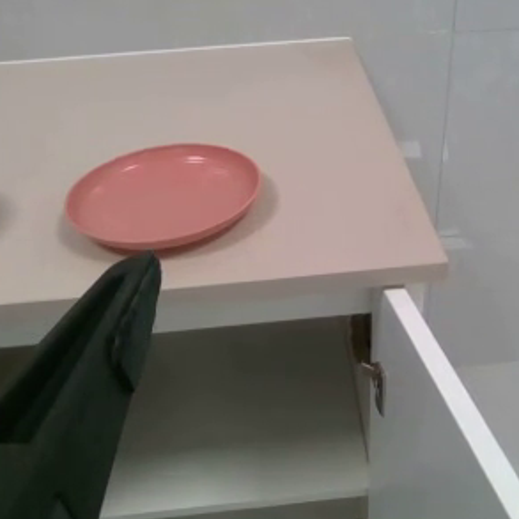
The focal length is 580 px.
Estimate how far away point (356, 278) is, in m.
0.435
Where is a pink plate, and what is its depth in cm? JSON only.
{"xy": [170, 193], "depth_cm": 53.8}
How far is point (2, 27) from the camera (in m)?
0.842
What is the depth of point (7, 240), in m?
0.491
